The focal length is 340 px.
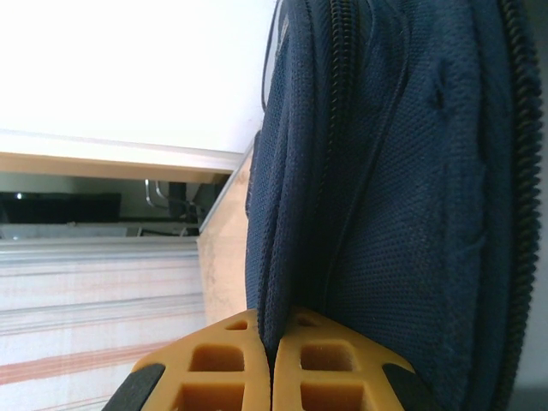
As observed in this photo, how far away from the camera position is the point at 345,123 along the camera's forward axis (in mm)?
78

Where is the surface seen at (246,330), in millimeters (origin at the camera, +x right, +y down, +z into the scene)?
(-6, 30, 79)

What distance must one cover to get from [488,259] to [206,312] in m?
0.772

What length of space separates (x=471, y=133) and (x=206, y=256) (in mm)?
758

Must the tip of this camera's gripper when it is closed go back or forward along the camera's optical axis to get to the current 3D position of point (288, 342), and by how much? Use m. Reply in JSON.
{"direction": "back", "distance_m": 0.022}

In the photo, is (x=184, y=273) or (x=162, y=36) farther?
(x=184, y=273)

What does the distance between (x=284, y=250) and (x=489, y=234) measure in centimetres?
4.0

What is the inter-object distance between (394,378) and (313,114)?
0.054 metres

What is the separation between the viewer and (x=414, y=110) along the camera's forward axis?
0.231 feet

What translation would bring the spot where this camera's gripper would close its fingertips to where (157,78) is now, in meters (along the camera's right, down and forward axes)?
(-0.163, -0.212, 0.385)

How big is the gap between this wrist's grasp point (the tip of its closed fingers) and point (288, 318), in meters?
0.014

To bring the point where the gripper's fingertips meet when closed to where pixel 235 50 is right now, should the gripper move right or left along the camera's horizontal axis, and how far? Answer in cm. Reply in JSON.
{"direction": "left", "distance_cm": 5.2}

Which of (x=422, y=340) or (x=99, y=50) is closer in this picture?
(x=422, y=340)

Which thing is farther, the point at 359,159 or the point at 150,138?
the point at 150,138

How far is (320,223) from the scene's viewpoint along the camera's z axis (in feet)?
0.274

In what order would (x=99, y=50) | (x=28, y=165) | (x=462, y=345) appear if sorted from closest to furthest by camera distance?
(x=462, y=345) → (x=99, y=50) → (x=28, y=165)

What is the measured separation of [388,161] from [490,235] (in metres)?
0.025

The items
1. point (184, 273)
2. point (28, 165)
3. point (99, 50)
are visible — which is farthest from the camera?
point (184, 273)

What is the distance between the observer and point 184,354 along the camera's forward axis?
0.067 meters

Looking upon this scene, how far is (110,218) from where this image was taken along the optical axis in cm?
287.0

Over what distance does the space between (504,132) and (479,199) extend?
0.046ft

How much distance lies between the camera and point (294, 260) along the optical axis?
7.4cm

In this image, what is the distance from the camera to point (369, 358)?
66mm

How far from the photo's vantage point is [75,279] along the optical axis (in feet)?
2.413

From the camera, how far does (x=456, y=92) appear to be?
6.3 centimetres

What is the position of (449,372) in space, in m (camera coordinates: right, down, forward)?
(0.034, 0.032, 0.063)

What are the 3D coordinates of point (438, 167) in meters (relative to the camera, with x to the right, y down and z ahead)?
(0.033, -0.007, 0.066)
